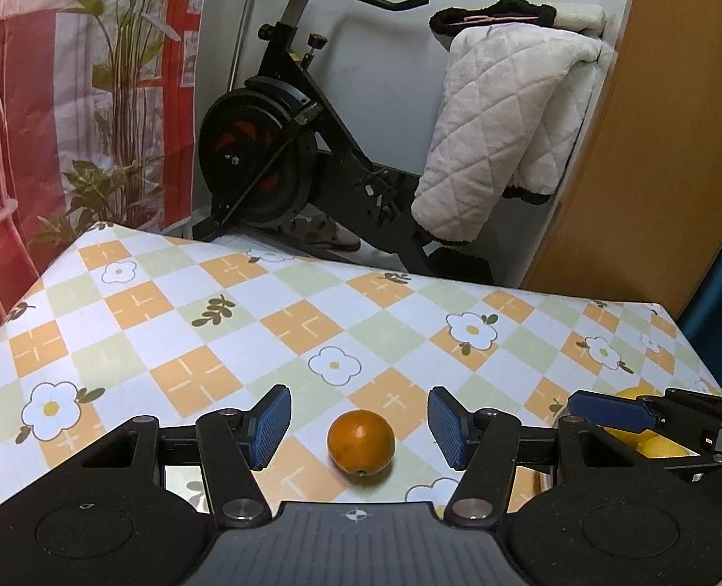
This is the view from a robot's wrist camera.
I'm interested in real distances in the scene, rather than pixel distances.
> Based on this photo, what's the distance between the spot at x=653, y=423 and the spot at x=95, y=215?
approx 96.0 centimeters
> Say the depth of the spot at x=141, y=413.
It's roughly 23.9 centimeters from the lens.
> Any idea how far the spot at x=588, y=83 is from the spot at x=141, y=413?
Approximately 89.1 centimeters.
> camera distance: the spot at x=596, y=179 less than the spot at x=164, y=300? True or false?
false
